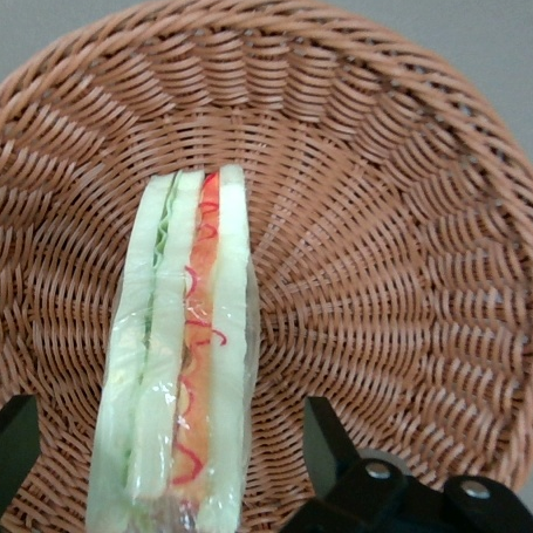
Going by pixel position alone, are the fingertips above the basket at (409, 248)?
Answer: Nope
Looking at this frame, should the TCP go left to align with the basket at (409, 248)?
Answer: Nope
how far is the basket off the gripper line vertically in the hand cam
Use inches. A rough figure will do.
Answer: 2 up
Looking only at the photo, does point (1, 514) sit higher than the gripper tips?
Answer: Nope
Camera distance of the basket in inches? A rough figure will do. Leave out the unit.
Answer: 9
